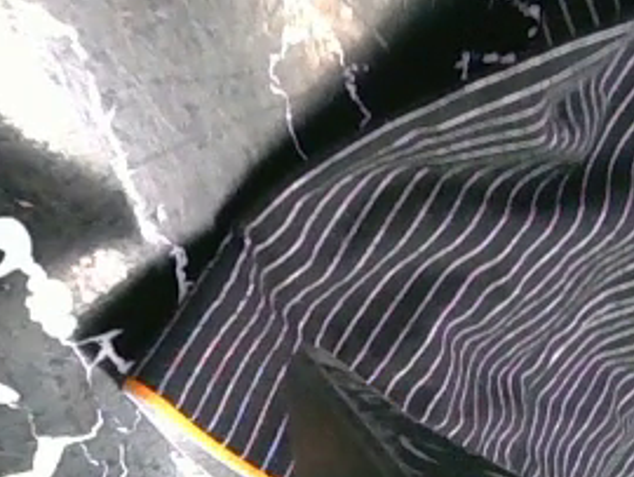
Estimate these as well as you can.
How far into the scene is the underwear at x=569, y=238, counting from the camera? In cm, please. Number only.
23.1
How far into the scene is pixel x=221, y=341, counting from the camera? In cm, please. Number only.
18.1
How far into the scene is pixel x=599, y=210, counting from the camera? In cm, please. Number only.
23.2
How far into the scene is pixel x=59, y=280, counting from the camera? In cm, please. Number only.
16.4
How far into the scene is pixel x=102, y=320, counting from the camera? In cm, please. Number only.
17.2
